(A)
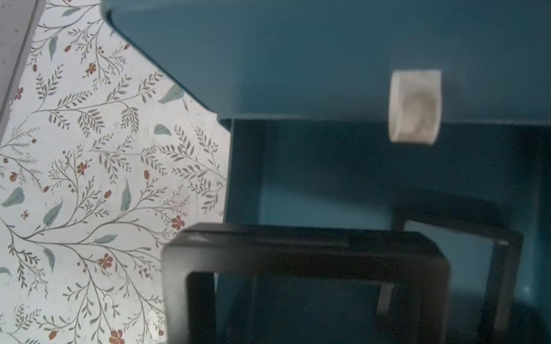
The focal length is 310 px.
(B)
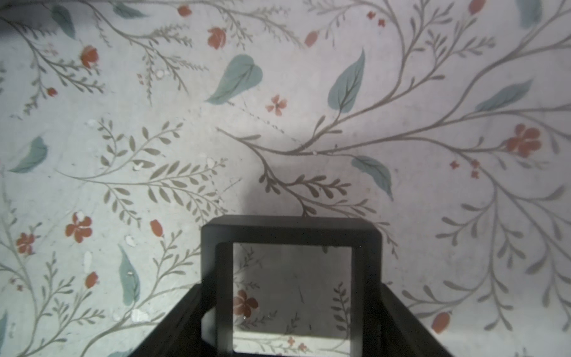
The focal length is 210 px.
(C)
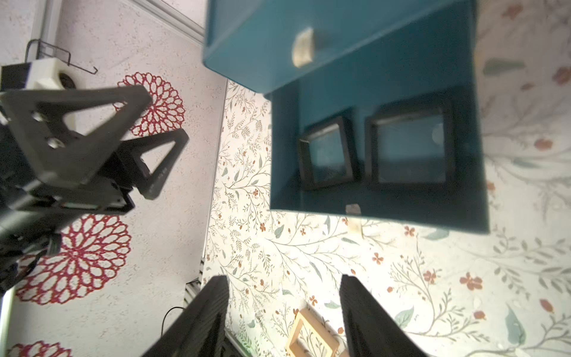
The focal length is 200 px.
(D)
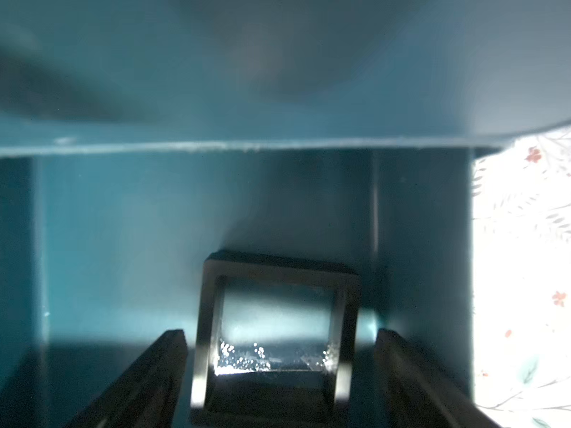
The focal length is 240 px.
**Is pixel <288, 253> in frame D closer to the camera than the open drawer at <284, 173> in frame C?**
Yep.

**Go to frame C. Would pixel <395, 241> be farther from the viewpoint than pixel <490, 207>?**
Yep.

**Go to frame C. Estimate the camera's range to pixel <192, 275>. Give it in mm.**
674

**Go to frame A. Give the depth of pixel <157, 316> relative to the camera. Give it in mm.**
314

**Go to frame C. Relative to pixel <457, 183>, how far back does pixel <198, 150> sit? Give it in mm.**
498

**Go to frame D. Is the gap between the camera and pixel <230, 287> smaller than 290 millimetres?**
Yep.

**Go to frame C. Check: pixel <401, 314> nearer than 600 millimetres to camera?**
Yep.

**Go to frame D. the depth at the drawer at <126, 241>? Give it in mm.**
123

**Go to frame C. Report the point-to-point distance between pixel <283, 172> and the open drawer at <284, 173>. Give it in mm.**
1

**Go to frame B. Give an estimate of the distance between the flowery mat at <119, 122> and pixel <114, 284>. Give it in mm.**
89

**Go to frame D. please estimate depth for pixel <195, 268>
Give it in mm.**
125

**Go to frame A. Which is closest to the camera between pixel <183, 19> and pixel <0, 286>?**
pixel <183, 19>

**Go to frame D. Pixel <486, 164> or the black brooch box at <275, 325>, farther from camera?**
pixel <486, 164>

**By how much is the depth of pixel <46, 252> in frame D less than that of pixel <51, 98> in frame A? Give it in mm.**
295

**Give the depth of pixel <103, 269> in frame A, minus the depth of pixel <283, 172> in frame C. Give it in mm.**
87

